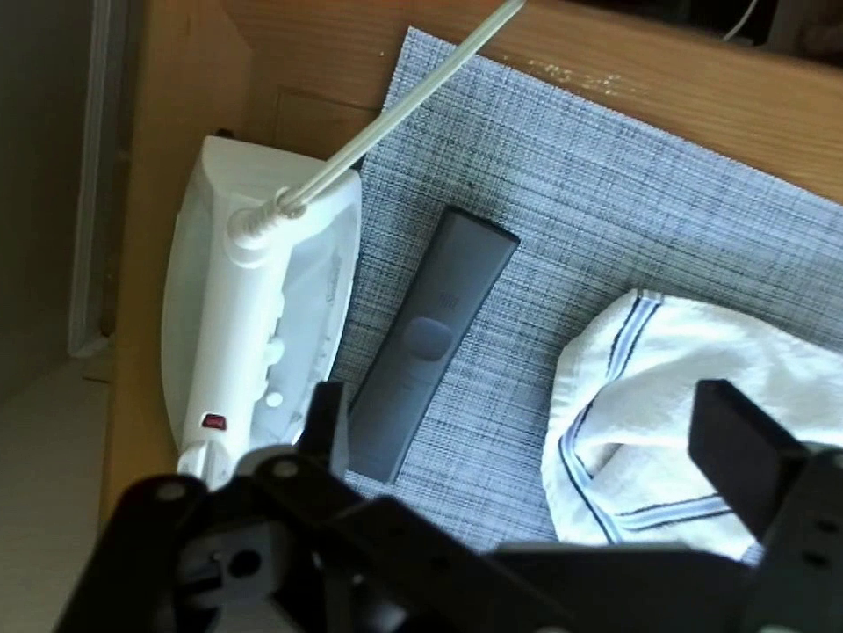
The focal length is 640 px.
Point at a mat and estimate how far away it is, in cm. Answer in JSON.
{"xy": [518, 150], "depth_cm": 41.5}
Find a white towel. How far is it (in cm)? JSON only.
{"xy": [765, 352], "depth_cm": 43.8}
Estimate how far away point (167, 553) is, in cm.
9.3
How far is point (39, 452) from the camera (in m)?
0.725
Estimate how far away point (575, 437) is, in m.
0.454
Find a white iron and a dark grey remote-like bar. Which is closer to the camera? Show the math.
White iron: at (228, 316), depth ≈ 30.1 cm
Dark grey remote-like bar: at (431, 344), depth ≈ 42.1 cm
Compare the depths: 30.1 < 42.1
Answer: white iron
